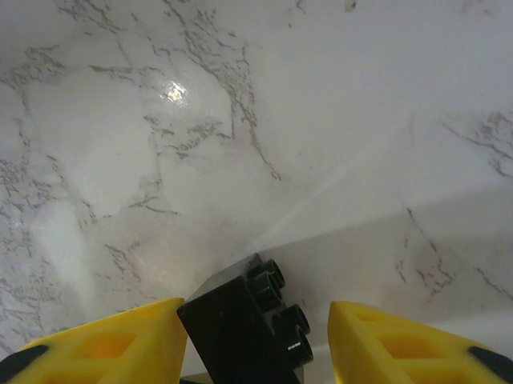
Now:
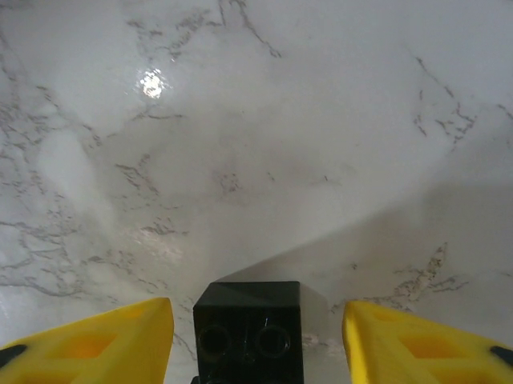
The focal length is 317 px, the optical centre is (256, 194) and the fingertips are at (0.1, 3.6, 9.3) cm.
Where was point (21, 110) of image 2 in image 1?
[27, 173]
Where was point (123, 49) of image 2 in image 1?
[135, 140]
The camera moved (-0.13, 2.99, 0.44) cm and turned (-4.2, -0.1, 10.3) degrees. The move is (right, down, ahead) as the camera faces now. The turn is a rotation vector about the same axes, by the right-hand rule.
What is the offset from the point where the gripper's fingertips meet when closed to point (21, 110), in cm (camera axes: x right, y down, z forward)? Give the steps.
Same point in image 1: (27, 173)
Lens distortion: small
With the camera's turn undone = (27, 173) rotated by (4.2, 0.1, -10.3) degrees = (25, 191)
Shift in y = 191 − 110 = 81 px
Pixels from centre = 191 − 194 = -3 px
Depth = (focal length × move down − pixels from centre × move ahead) / shift = (317 × 2.99 − (-3) × 0.44) / 81 = (947.83 − (-1.32)) / 81 = 949.15 / 81 = 11.7 cm
Right of the camera ≈ -8.8 cm
Down from the camera ≈ -3.2 cm
Offset = (right, down, depth) − fingertips = (-8.8, -3.2, 11.7) − (0.1, 3.6, 9.3) = (-8.9, -6.8, 2.4) cm
Between the fingers? no
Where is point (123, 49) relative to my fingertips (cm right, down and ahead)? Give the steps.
Same point in image 1: (135, 140)
Lens distortion: small
With the camera's turn undone = (135, 140) rotated by (4.2, 0.1, -10.3) degrees = (124, 139)
Shift in y = 139 − 49 = 90 px
Pixels from centre = 139 − 194 = -55 px
Depth = (focal length × move down − pixels from centre × move ahead) / shift = (317 × 2.99 − (-55) × 0.44) / 90 = (947.83 − (-24.2)) / 90 = 972.03 / 90 = 10.8 cm
Right of the camera = (x − centre x) × depth / focal length = (123 − 256) × 10.8 / 317 = -4.5 cm
Down from the camera = (y − centre y) × depth / focal length = (49 − 194) × 10.8 / 317 = -4.9 cm
Offset = (right, down, depth) − fingertips = (-4.5, -4.9, 10.8) − (0.1, 3.6, 9.3) = (-4.6, -8.5, 1.5) cm
Between the fingers? no
